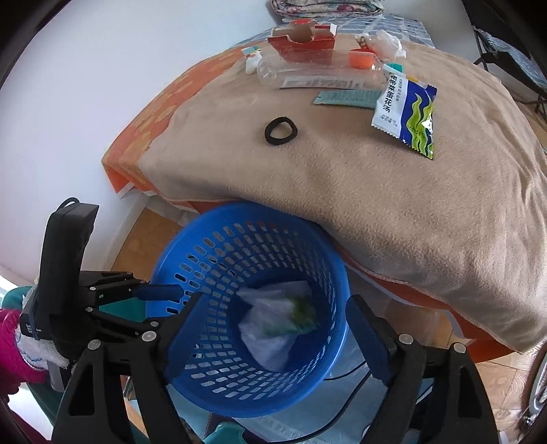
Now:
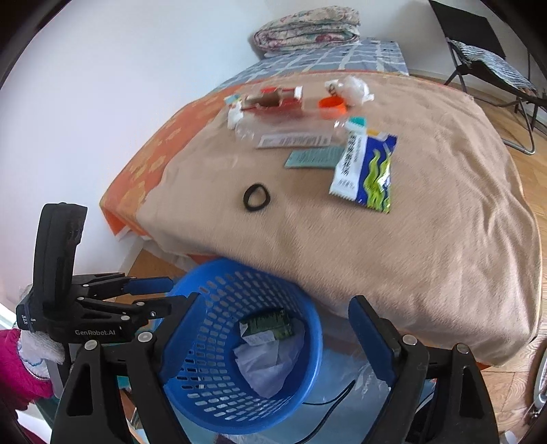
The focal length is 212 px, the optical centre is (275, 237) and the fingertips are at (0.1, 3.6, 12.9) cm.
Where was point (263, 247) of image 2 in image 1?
[289, 181]
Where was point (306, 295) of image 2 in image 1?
[335, 246]
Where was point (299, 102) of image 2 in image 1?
[333, 41]
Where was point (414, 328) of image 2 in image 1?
[455, 295]
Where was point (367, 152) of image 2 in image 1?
[409, 94]
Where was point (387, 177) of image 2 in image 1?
[429, 122]
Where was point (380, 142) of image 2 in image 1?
[421, 88]
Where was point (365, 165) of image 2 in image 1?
[407, 106]
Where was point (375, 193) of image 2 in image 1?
[418, 136]
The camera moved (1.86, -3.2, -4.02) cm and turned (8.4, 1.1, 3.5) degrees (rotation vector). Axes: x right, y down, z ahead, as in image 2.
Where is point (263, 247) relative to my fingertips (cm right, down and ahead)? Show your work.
Match in image 1: (289, 181)
Lens distortion: small
Corrected for the turn = (289, 181) rotated by (-8.4, -1.1, -3.5) degrees = (282, 213)
Parallax in y = 213 - 247 = -34 px
Pixels from centre = 213 - 237 = -24 px
Depth = (focal length · move down - pixels from centre · move ahead) / parallax = (212 · (-3.2) - (-24) · (-4.02)) / (-34) = (-678.4 - 96.48) / (-34) = -774.88 / (-34) = 22.8 cm
Right of the camera = (x - centre x) · depth / focal length = (263 - 275) · 22.8 / 212 = -1.3 cm
Down from the camera = (y - centre y) · depth / focal length = (247 - 237) · 22.8 / 212 = 1.1 cm
From the fingertips = (right, down, depth) - fingertips = (-1.3, 1.1, 22.8) - (0.1, 3.6, 12.9) = (-1.4, -2.5, 9.9) cm
Would the fingertips close on that exact spot? no
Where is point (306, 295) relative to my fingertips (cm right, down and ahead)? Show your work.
Match in image 1: (335, 246)
Lens distortion: small
Corrected for the turn = (335, 246) rotated by (-8.4, -1.1, -3.5) degrees = (333, 274)
Parallax in x = 333 - 306 = 27 px
Pixels from centre = 333 - 275 = 58 px
Depth = (focal length · move right - pixels from centre · move ahead) / parallax = (212 · 1.86 - 58 · (-4.02)) / 27 = (394.32 - (-233.16)) / 27 = 627.48 / 27 = 23.2 cm
Right of the camera ≈ 3.5 cm
Down from the camera ≈ 6.6 cm
From the fingertips = (right, down, depth) - fingertips = (3.5, 6.6, 23.2) - (0.1, 3.6, 12.9) = (3.4, 3.0, 10.3) cm
Would the fingertips close on that exact spot? no
